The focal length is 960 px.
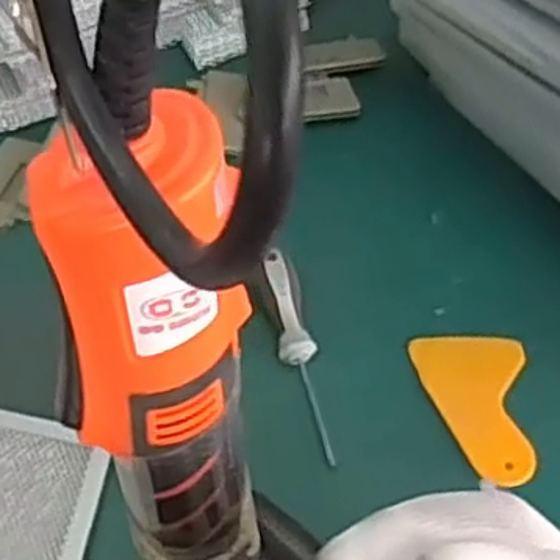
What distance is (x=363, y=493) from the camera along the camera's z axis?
1.899 feet

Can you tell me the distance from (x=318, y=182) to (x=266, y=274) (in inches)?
4.19

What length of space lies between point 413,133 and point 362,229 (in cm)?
10.6

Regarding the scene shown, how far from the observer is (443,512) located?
245mm

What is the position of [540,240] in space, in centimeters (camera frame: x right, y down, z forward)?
(17.9, -2.8, 67.9)

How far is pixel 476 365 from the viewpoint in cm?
62.7

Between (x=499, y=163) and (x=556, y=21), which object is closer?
(x=556, y=21)

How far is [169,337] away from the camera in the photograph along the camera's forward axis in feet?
0.66

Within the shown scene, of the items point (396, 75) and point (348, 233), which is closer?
point (348, 233)

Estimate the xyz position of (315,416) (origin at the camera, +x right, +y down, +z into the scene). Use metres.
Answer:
(0.021, 0.083, 0.604)

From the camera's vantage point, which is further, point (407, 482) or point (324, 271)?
point (324, 271)

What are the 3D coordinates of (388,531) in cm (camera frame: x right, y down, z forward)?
(2.6, 6.1, 24.2)

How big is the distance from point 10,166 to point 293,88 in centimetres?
65.0

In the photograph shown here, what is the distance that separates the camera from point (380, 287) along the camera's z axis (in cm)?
66.8

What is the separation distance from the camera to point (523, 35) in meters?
0.58

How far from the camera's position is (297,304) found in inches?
25.11

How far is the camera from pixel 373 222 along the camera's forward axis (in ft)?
2.29

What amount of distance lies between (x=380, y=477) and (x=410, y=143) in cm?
27.8

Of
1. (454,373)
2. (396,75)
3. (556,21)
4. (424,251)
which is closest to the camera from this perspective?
(556,21)

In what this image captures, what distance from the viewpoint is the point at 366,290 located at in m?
0.67

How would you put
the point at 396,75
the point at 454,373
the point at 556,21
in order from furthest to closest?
the point at 396,75
the point at 454,373
the point at 556,21

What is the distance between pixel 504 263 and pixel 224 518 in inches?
16.99

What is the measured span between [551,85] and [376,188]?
170mm
